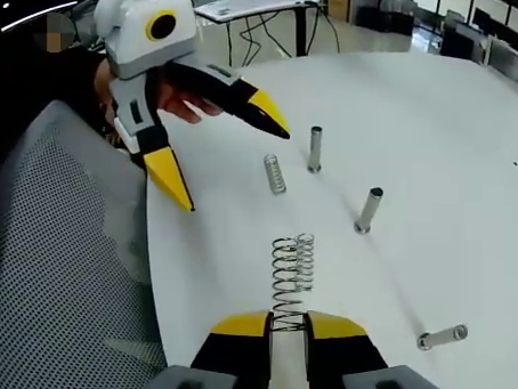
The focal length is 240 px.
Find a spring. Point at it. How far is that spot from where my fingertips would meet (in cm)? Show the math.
Where the fingertips would meet: at (285, 327), depth ≈ 12.5 cm
Spring: at (293, 254), depth ≈ 22.6 cm
Ahead = object depth − fingertip depth = 22.6 − 12.5 = 10.1 cm
Right of the fingertips ≈ 1.0 cm
Down from the fingertips ≈ -2.6 cm
Distance = √(ahead² + right² + down²) = √(10.1² + 1.0² + (-2.6)²) = 10.5 cm
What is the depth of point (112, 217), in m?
0.232
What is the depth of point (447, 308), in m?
0.181
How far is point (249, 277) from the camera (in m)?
0.216
